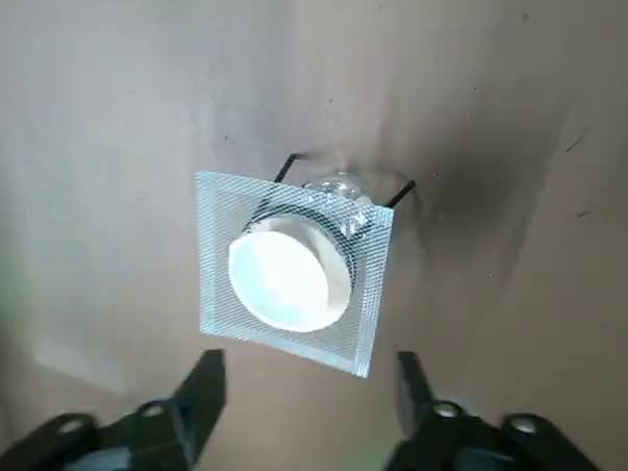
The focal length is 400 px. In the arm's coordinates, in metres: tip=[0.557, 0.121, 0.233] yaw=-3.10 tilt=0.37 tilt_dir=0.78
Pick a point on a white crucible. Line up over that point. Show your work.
White crucible: pixel (290, 277)
Spot straight below the gripper: (365, 257)
Gap right in the picture ≈ -0.043 m
Gap up in the picture ≈ -0.011 m
Picture right, in the arm's axes = (cos(yaw), sin(yaw)) = (cos(-3.10), sin(-3.10)) = (-0.999, -0.042)
Picture up, in the arm's axes = (-sin(yaw), cos(yaw)) = (0.042, -0.999)
Move = gap right × picture right + gap up × picture up = -0.043 × (-0.999, -0.042) + (-0.011) × (0.042, -0.999) = (0.042, 0.013) m
Target = tip + move = (0.557, 0.121) + (0.042, 0.013) = (0.599, 0.134) m
Length of the move = √(0.042² + 0.013²) = 0.044 m
Already lined up (within 0.02 m)? 0.044 ≥ 0.02, so no
